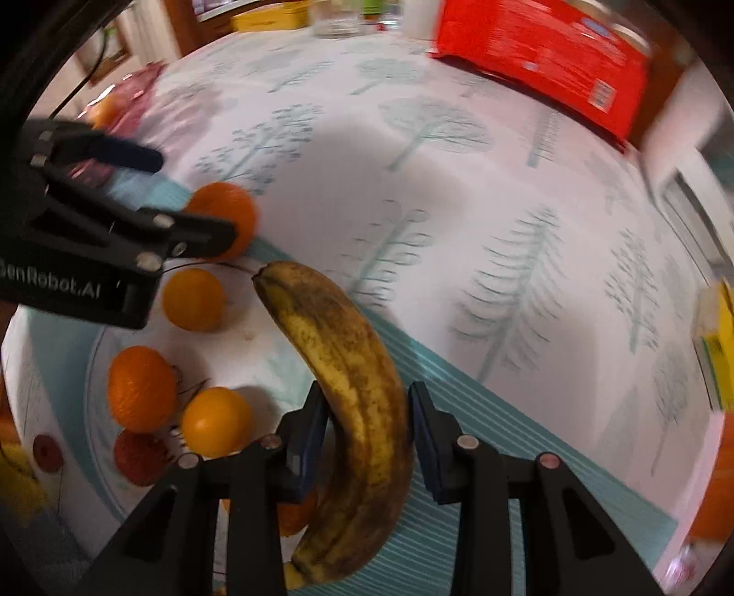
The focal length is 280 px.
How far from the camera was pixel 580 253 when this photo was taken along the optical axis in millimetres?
159

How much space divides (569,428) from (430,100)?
28.5 cm

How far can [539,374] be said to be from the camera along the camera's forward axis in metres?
0.134

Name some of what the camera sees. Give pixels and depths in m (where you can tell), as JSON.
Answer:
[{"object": "plate", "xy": [106, 366]}, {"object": "orange", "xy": [234, 206], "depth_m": 0.120}]

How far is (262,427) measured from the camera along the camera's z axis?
0.403 feet

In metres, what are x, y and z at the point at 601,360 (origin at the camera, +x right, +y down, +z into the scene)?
(0.155, 0.030, 0.137)

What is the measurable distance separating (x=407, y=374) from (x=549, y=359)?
0.087 m

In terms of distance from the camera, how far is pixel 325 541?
72 mm

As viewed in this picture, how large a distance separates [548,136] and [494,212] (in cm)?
15.8

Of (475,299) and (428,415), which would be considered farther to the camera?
(475,299)

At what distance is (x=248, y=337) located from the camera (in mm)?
135

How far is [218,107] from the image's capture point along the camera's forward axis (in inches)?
7.68

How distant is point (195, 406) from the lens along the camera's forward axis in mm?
101

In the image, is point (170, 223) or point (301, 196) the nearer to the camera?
point (170, 223)

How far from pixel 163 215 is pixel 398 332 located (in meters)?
0.116

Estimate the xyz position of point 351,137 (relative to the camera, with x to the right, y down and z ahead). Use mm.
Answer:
(-12, -132, 178)

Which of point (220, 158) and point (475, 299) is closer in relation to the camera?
point (475, 299)

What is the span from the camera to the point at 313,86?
0.663 ft
